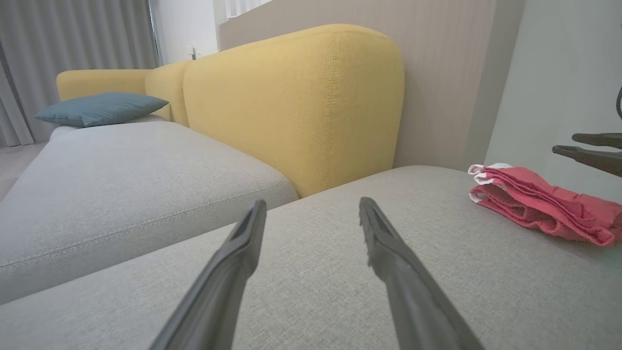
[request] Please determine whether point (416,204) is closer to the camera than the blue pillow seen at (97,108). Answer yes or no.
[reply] yes
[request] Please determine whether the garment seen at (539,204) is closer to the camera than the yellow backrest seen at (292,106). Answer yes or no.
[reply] yes
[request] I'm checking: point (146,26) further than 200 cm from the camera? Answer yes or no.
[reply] yes
